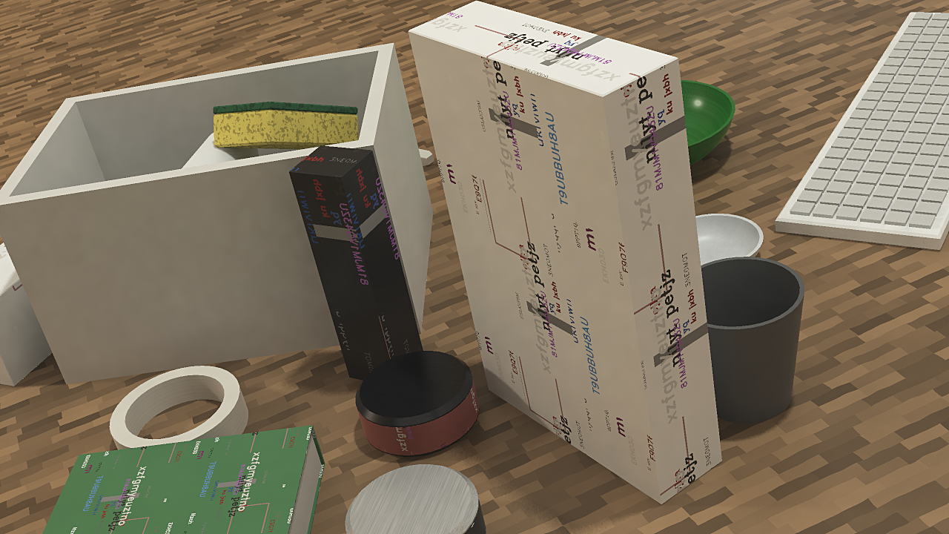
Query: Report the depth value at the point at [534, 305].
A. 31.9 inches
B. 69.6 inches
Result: A.
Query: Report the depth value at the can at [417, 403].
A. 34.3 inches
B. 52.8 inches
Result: A.
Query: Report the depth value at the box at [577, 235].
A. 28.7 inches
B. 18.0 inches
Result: A.
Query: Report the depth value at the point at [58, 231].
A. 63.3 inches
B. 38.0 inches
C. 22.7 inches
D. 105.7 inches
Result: B.
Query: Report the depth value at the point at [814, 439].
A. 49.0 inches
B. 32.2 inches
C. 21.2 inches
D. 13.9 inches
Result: B.
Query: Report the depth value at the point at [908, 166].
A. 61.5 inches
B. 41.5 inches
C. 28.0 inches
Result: B.
